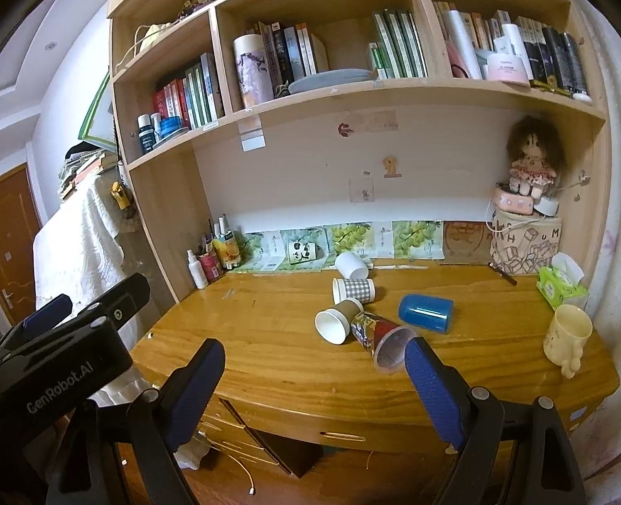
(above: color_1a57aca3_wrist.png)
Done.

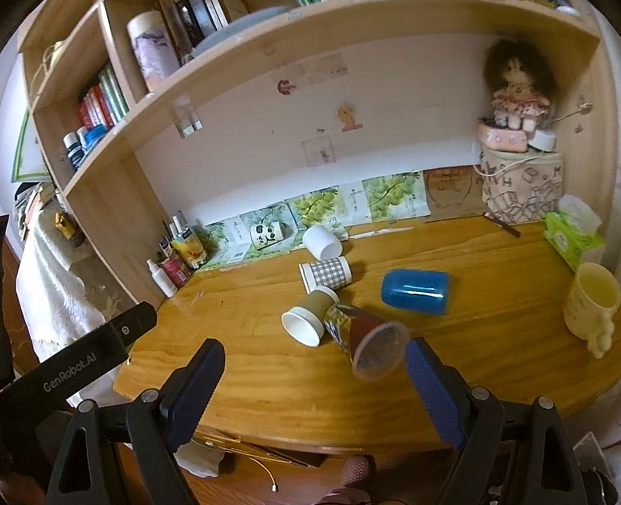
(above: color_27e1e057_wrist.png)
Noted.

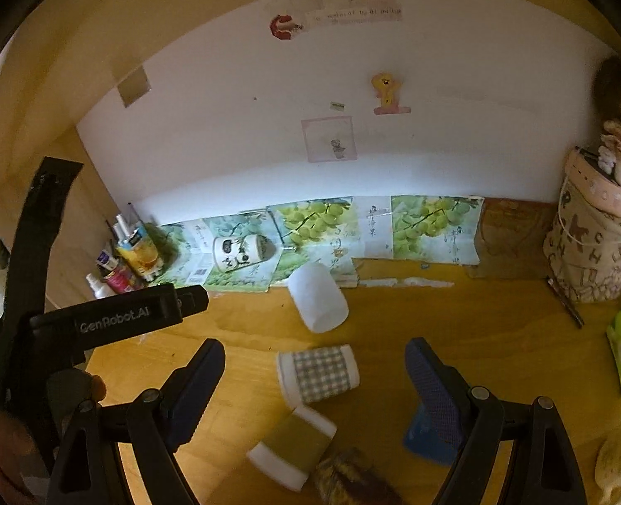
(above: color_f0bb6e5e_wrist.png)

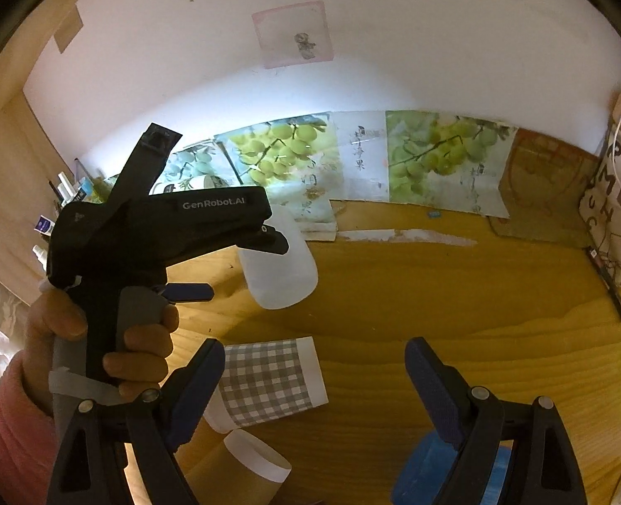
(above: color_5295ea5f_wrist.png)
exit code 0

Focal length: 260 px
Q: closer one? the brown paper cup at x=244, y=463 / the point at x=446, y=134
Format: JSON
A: {"estimate": "brown paper cup at x=244, y=463"}
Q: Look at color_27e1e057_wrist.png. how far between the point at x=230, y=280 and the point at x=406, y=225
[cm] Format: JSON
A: {"estimate_cm": 45.8}
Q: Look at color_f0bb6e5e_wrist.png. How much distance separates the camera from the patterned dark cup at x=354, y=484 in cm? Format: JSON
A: {"estimate_cm": 14.9}
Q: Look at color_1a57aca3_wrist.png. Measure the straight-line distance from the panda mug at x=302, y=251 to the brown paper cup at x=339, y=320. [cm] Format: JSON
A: {"estimate_cm": 37.0}
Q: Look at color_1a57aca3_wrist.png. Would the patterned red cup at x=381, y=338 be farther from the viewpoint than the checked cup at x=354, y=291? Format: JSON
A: {"estimate": false}
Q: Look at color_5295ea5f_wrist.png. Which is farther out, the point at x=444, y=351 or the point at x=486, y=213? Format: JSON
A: {"estimate": "point at x=486, y=213"}
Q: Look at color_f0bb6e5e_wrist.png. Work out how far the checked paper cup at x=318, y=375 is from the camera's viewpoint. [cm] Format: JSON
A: {"estimate_cm": 24.6}
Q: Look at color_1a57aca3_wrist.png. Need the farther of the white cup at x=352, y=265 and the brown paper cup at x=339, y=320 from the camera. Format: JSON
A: {"estimate": "white cup"}
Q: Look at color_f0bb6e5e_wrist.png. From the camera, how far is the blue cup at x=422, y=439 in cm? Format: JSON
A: {"estimate_cm": 17.6}
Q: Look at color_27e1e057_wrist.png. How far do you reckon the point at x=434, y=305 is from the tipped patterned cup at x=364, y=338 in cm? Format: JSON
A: {"estimate_cm": 12.7}
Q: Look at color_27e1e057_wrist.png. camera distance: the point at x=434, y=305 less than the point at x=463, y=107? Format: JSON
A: {"estimate": true}
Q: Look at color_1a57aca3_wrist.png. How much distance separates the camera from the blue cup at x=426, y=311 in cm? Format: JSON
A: {"estimate_cm": 43.0}
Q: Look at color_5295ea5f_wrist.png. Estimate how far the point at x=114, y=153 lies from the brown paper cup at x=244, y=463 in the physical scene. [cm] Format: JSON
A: {"estimate_cm": 48.1}
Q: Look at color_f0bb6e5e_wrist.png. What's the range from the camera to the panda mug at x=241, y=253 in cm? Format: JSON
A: {"estimate_cm": 45.4}
